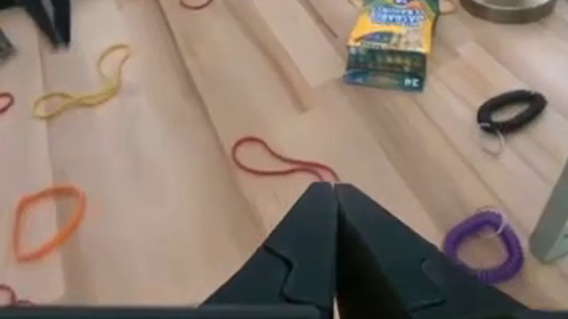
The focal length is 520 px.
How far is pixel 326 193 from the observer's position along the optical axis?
0.10 m

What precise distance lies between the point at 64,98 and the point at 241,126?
0.18 meters

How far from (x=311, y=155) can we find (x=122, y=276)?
6.52 inches

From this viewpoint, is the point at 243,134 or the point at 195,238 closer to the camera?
the point at 195,238

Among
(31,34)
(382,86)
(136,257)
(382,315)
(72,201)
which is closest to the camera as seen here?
(382,315)

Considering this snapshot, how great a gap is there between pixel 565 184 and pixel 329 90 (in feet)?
0.74

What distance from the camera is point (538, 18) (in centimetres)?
48.2

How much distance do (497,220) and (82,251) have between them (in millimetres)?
294

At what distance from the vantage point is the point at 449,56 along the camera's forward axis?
467 mm

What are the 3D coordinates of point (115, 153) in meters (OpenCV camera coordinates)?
(-0.142, -0.005, 0.440)

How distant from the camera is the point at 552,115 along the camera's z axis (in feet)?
1.34

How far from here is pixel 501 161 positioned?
387 mm

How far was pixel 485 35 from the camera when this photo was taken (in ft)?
1.57

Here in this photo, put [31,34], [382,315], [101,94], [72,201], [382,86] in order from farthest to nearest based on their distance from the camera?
[31,34] > [101,94] > [382,86] > [72,201] > [382,315]

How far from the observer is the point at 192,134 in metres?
0.44

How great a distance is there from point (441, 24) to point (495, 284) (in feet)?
0.89

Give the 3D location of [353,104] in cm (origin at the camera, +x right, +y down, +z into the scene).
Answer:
(6.0, -4.8, 44.2)

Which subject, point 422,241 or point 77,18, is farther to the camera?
point 77,18

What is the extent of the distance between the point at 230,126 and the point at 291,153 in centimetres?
6.2

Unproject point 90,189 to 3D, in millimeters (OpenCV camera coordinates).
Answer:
(-155, 23, 418)

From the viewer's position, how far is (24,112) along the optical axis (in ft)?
1.59

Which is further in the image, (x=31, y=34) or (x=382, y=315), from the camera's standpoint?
(x=31, y=34)

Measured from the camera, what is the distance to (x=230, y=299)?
0.203ft
